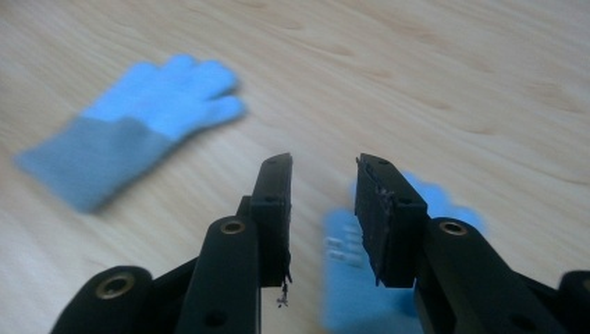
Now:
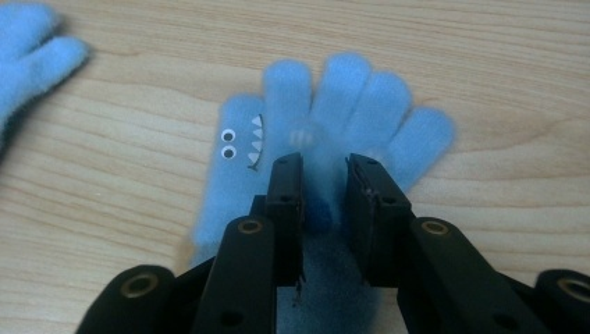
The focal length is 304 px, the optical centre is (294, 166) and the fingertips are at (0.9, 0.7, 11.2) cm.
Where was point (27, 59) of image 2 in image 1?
[210, 103]
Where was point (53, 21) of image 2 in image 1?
[233, 84]
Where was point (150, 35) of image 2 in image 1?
[286, 117]
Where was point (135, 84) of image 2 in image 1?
[263, 146]
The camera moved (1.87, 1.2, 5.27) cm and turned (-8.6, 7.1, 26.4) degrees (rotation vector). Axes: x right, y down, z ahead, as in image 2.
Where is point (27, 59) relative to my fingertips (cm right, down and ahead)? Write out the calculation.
In image 1: (210, 103)
Lens distortion: small
With the camera's turn undone = (210, 103) rotated by (8.6, -7.1, -26.4) degrees = (133, 108)
Shift in x = 133 - 27 = 106 px
Pixels from centre = 133 - 294 = -161 px
Depth = (focal length * move right - pixels from centre * move ahead) / shift = (304 * 1.87 - (-161) * 5.27) / 106 = (568.48 - (-848.47)) / 106 = 1416.95 / 106 = 13.4 cm
Right of the camera ~ -11.9 cm
Down from the camera ~ -4.8 cm
Offset = (right, down, depth) - fingertips = (-11.9, -4.8, 13.4) - (0.9, 0.7, 11.2) = (-12.8, -5.5, 2.2) cm
Would closing now pinch that exact spot? no
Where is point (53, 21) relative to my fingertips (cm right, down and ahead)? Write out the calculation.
In image 1: (233, 84)
Lens distortion: small
With the camera's turn undone = (233, 84) rotated by (8.6, -7.1, -26.4) degrees = (146, 79)
Shift in x = 146 - 53 = 93 px
Pixels from centre = 146 - 294 = -148 px
Depth = (focal length * move right - pixels from centre * move ahead) / shift = (304 * 1.87 - (-148) * 5.27) / 93 = (568.48 - (-779.96)) / 93 = 1348.44 / 93 = 14.5 cm
Right of the camera = (x - centre x) * depth / focal length = (53 - 294) * 14.5 / 304 = -11.5 cm
Down from the camera = (y - centre y) * depth / focal length = (21 - 166) * 14.5 / 304 = -6.9 cm
Offset = (right, down, depth) - fingertips = (-11.5, -6.9, 14.5) - (0.9, 0.7, 11.2) = (-12.4, -7.6, 3.3) cm
Would closing now pinch that exact spot? no
